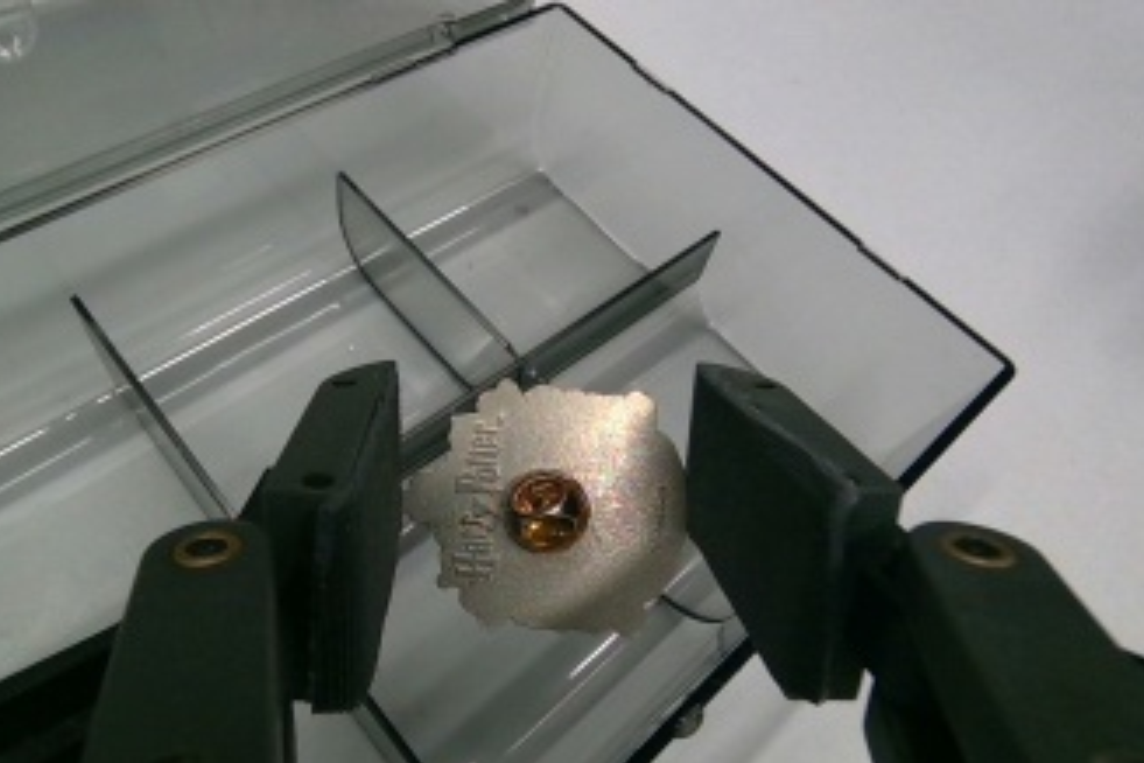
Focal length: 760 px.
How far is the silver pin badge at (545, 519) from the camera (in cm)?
10.2
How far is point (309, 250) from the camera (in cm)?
18.0
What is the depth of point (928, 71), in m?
0.259
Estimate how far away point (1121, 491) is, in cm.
18.2
